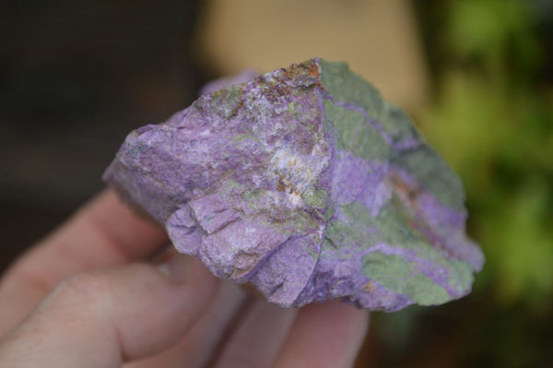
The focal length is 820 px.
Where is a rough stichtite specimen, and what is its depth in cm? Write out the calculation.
Pixel: (306, 191)
Edges: (126, 138), (480, 252)
Size in the image = √((480 - 126)² + (252 - 138)²) = 372 px
Actual size ≈ 7.8 cm
Distance from the camera = focal length × actual size / size in the image = 820 × 7.8 / 372 = 17.2 cm
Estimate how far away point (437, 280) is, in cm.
18.8
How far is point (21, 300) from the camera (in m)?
0.223
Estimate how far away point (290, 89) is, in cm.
17.0
